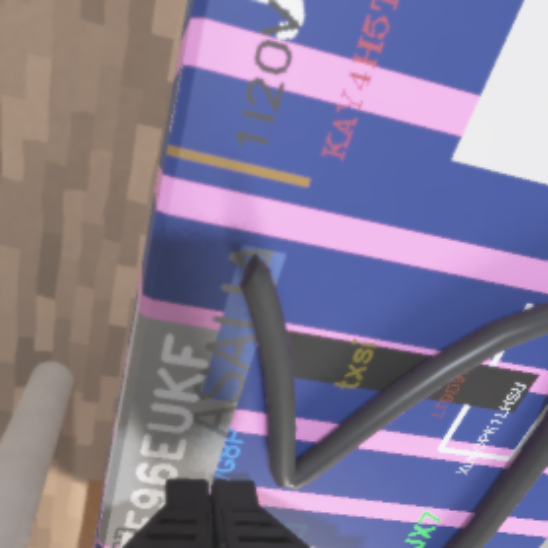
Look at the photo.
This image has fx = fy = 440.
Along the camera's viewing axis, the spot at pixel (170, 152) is 3.2 in out.
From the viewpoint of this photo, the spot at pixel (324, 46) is 3.2 in away.
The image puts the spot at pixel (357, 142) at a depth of 3.5 in.
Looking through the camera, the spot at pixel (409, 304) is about 4.0 in away.
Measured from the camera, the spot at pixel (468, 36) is 3.5 in away.
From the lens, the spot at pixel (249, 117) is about 3.2 in away.
